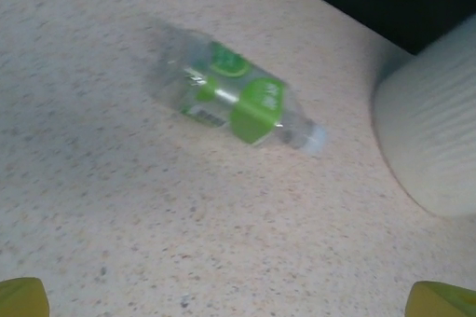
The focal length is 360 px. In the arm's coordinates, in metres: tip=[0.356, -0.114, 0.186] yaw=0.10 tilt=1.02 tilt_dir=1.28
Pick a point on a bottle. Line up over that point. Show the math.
Bottle: at (198, 77)
Going straight down, the gripper lands at: (80, 316)
Offset right in the picture ≈ 0.047 m
Offset up in the picture ≈ 0.167 m
Picture right, in the arm's axes = (cos(yaw), sin(yaw)) = (cos(0.10), sin(0.10)) = (0.995, 0.100)
Picture up, in the arm's axes = (-sin(yaw), cos(yaw)) = (-0.100, 0.995)
Move = offset right · picture right + offset up · picture up = 0.047 · (0.995, 0.100) + 0.167 · (-0.100, 0.995) = (0.030, 0.171) m
Target = tip + move = (0.356, -0.114) + (0.030, 0.171) = (0.386, 0.057) m
Length of the move = √(0.030² + 0.171²) = 0.174 m
Lined up before the move (within 0.02 m)? 0.174 ≥ 0.02, so no
